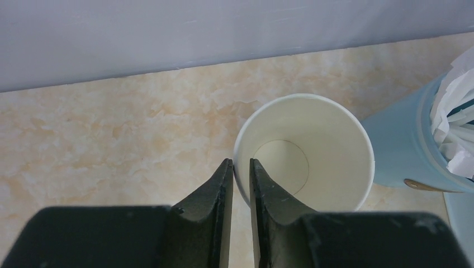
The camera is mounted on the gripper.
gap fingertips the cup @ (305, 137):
7.1cm
